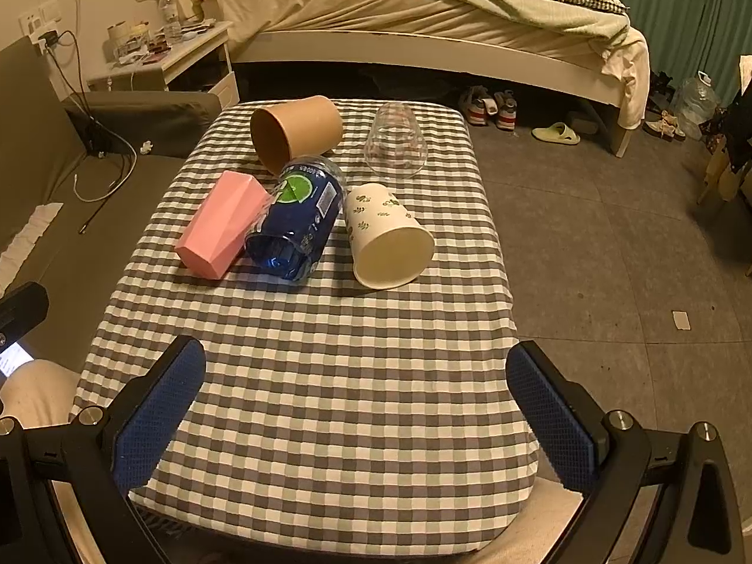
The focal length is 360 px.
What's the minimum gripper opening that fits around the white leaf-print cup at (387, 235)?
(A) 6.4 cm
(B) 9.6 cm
(A) 6.4 cm
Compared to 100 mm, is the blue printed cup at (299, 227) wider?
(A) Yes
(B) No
(B) No
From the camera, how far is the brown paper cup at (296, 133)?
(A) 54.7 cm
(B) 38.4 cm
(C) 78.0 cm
(B) 38.4 cm
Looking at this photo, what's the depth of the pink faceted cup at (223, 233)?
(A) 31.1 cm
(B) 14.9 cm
(A) 31.1 cm
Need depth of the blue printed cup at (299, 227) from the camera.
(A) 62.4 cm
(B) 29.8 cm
(B) 29.8 cm
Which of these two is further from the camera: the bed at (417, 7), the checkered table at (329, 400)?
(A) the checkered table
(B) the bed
(B) the bed
